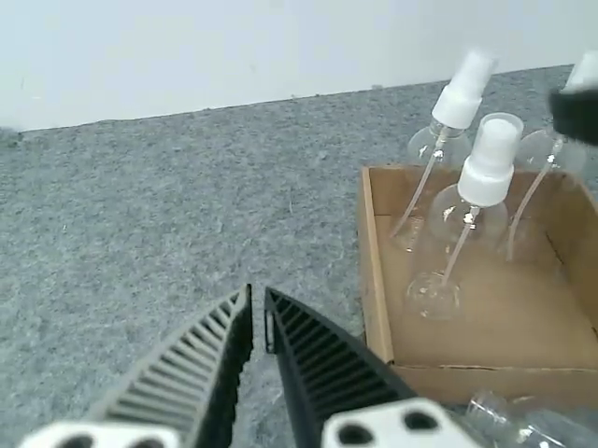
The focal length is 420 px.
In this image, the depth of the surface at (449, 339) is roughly 13.0 inches.
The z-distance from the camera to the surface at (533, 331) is 13.1 inches.
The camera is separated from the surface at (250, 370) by 11.7 inches.
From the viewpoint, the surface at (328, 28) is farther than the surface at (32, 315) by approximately 6.5 inches.
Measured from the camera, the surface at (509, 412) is 10.6 inches away.
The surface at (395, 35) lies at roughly 20.7 inches from the camera.
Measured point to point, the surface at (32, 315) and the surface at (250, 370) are 7.5 inches apart.
